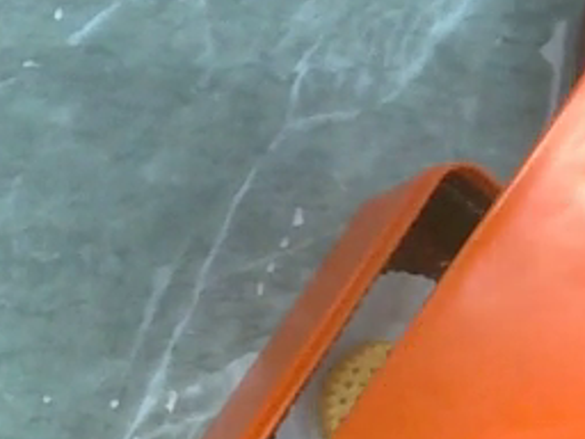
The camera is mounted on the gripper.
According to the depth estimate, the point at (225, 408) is 13.5 inches from the camera.
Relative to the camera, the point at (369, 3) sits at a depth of 15.6 inches.
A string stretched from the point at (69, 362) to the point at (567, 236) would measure 6.7 inches.
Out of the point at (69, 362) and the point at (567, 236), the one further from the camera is the point at (69, 362).
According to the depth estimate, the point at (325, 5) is 15.3 inches from the camera.
